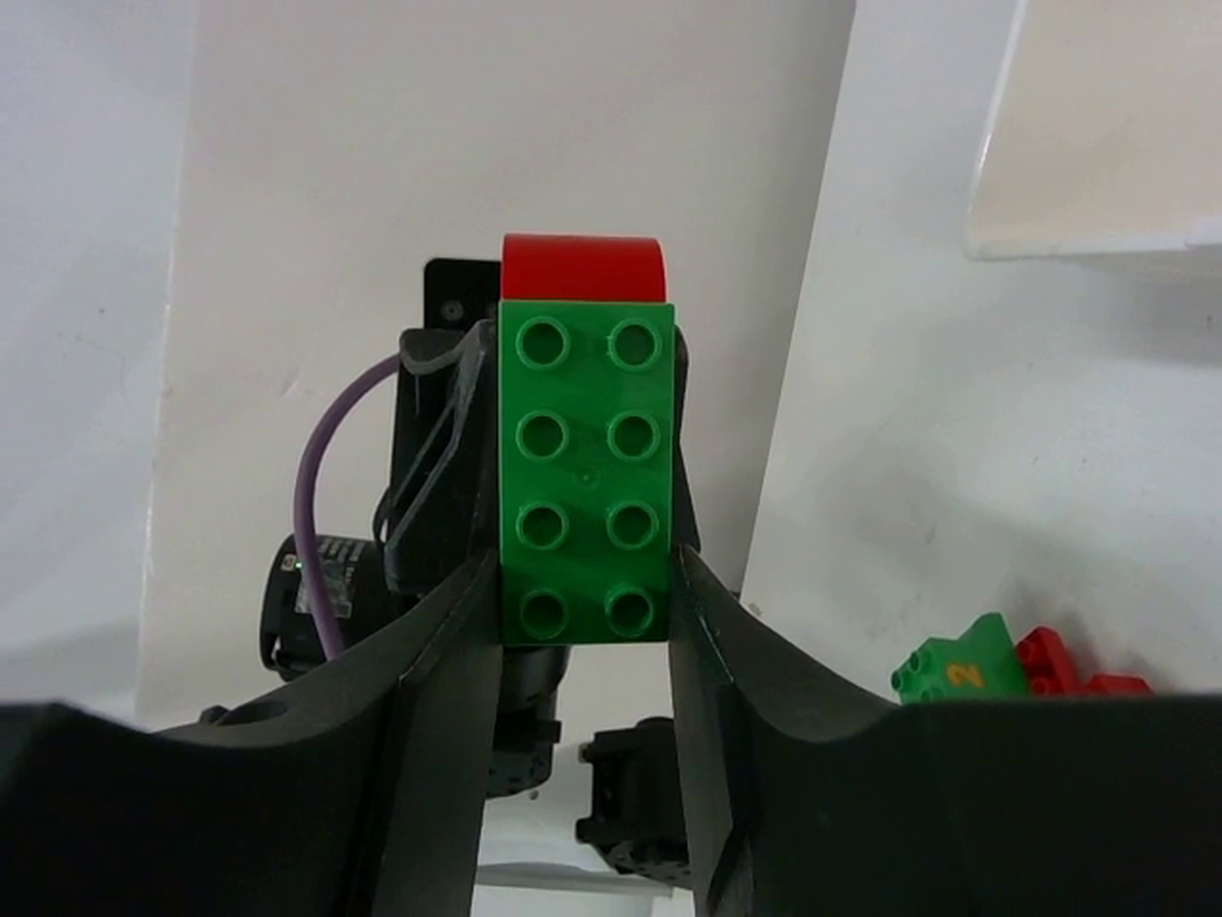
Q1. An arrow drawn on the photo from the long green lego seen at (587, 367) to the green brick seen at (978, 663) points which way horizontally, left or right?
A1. right

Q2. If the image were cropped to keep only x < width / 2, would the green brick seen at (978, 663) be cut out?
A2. yes

